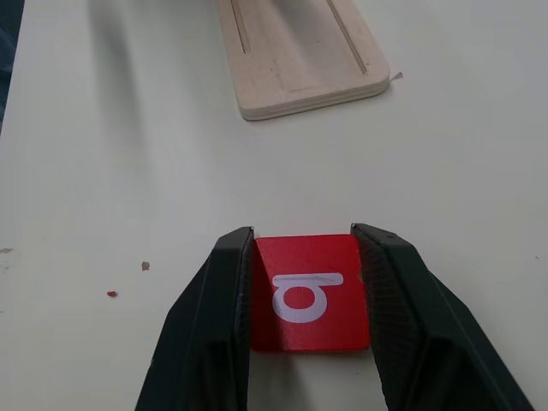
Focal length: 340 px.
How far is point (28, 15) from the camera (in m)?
0.176
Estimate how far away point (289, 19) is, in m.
0.153
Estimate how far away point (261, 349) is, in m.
0.087
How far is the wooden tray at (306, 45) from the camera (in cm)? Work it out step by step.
Real span ≈ 6.4 cm
Edge pixels: (228, 62), (370, 32)
Span in pixels = √((370 - 228)² + (62 - 32)²) = 145 px
Depth = focal length × real span / span in pixels = 340 × 6.4 / 145 = 15.0 cm
